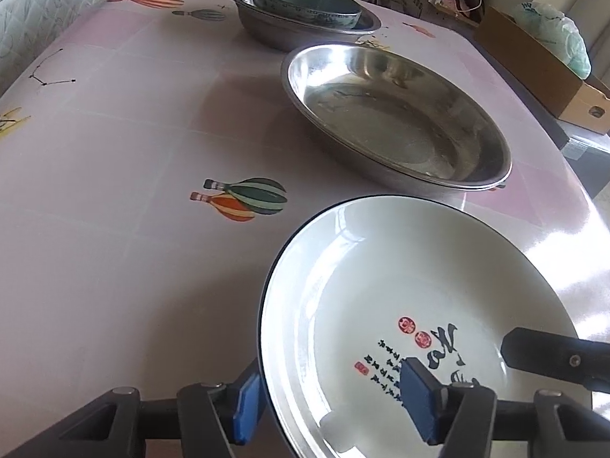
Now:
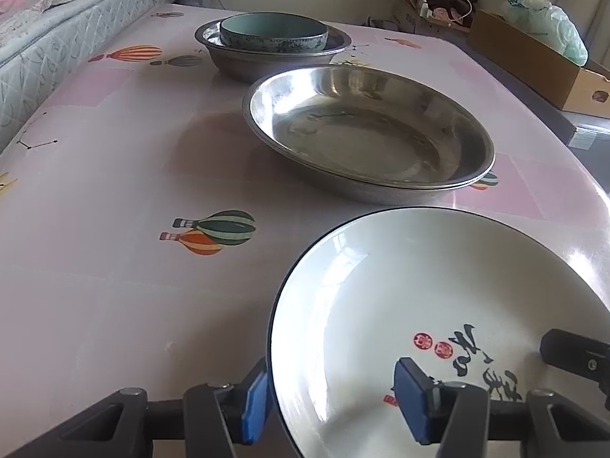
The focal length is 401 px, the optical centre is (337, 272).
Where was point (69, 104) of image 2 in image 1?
[87, 44]
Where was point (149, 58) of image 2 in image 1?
[171, 6]
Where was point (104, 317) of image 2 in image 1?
[130, 274]
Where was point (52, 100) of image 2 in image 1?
[68, 36]
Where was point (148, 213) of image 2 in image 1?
[175, 169]
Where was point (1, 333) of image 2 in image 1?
[12, 284]
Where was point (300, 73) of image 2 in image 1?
[337, 49]
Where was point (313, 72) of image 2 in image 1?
[348, 50]
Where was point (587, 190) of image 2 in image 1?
[579, 202]
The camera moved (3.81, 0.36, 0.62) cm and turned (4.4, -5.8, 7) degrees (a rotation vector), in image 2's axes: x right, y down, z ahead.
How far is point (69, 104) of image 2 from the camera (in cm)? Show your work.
Same point in image 1: (87, 44)
Lens distortion: too large to triangulate
Depth ≈ 30.8 cm
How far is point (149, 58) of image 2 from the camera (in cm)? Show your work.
Same point in image 1: (171, 6)
Lens distortion: too large to triangulate
Depth ≈ 40.2 cm
